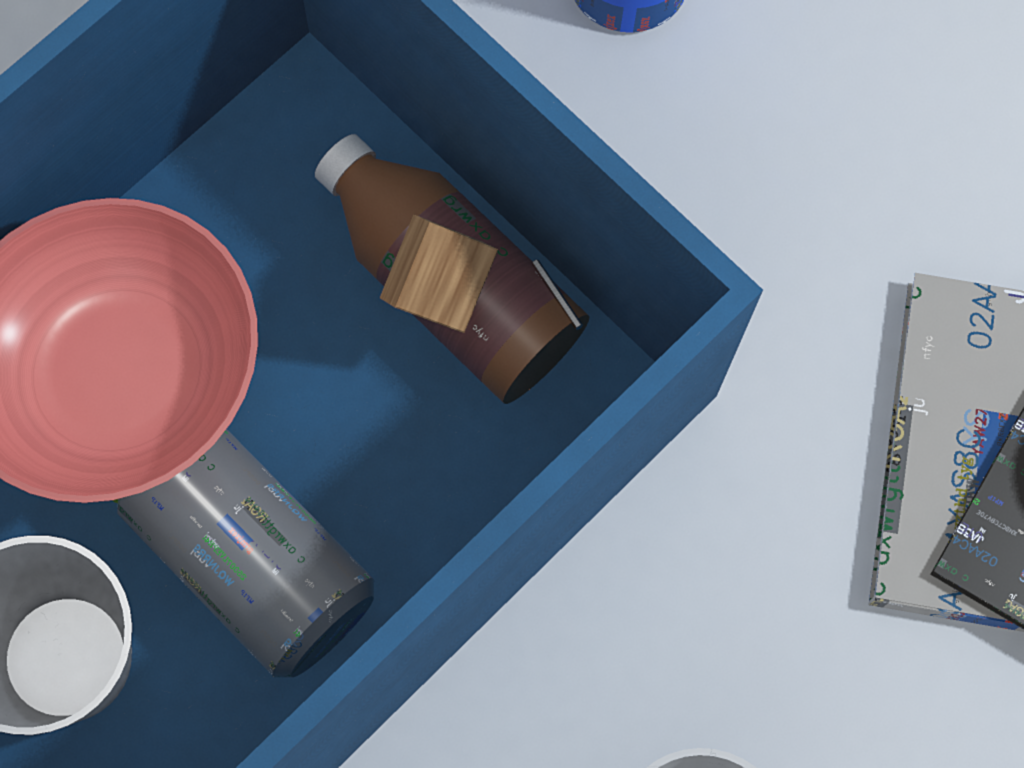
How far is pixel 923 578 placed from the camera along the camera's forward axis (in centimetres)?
95.5

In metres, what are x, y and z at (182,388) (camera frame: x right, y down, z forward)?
(-0.154, 0.002, 0.920)

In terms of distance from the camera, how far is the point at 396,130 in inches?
40.54

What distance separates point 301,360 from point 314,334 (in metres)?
0.015

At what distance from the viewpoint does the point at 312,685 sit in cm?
95.0

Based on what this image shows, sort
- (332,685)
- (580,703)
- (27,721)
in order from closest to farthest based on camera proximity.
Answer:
(332,685)
(27,721)
(580,703)

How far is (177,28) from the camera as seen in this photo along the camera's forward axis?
0.925 metres

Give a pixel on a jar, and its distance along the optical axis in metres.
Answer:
[253,557], 0.901 metres

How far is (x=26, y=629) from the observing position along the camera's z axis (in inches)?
37.46

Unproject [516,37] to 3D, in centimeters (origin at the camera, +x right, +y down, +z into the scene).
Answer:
(0.2, -18.5, 104.9)

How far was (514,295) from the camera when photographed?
0.943 meters

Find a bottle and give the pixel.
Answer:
[512, 291]

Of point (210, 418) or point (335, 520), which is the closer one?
point (210, 418)

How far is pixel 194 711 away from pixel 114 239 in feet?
0.752

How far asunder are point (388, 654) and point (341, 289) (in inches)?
10.65

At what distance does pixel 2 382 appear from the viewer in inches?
36.17

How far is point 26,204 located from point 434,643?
291mm

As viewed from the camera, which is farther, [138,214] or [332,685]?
[138,214]

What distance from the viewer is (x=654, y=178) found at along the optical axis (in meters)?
1.028
